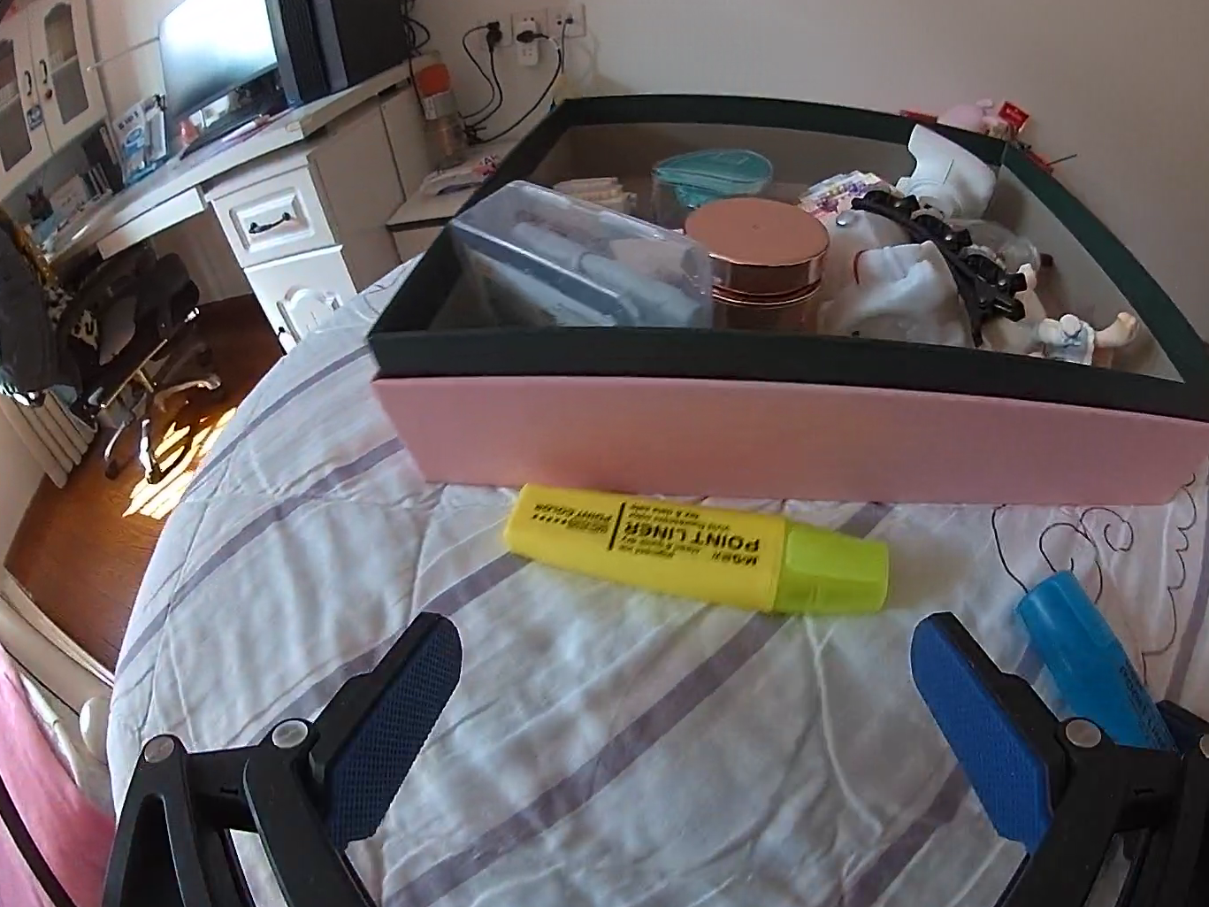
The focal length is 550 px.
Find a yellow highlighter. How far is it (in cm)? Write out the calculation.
Location: (694, 547)
Opposite edges: (691, 599), (703, 506)
Size in the image = sqrt((703 - 691)^2 + (599 - 506)^2) = 94 px
True size ≈ 2.5 cm
Distance = focal length * true size / size in the image = 550 * 2.5 / 94 = 14.6 cm
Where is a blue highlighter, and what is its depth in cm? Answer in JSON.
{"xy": [1089, 674], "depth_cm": 10.5}
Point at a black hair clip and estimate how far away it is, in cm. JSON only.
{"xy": [950, 250], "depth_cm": 16.9}
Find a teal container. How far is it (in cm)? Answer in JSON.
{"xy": [713, 171], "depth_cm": 22.8}
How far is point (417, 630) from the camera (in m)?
0.092
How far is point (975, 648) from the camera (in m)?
0.087
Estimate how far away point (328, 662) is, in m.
0.120
